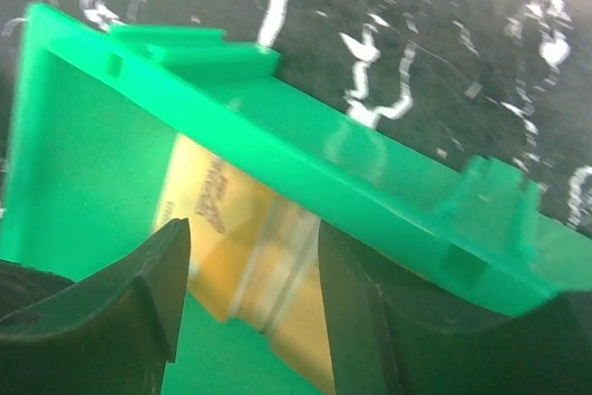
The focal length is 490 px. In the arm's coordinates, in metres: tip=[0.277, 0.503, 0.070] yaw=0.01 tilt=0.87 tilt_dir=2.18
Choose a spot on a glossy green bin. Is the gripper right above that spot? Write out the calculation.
Glossy green bin: at (138, 84)
Going straight down, the gripper lands at: (285, 202)
Error right in the image: about -0.004 m
Error up in the image: about 0.043 m
Image right, in the arm's axes = (cos(yaw), sin(yaw)) = (cos(0.01), sin(0.01)) = (1.000, 0.010)
Image up, in the arm's axes = (-sin(yaw), cos(yaw)) = (-0.010, 1.000)
Move = error right * image right + error up * image up = -0.004 * (1.000, 0.010) + 0.043 * (-0.010, 1.000) = (-0.004, 0.043) m
Target = tip + move = (0.277, 0.503) + (-0.004, 0.043) = (0.273, 0.546) m
Distance to move = sqrt((-0.004)^2 + 0.043^2) = 0.043 m
Lined up (within 0.02 m)? 0.043 >= 0.02, so no
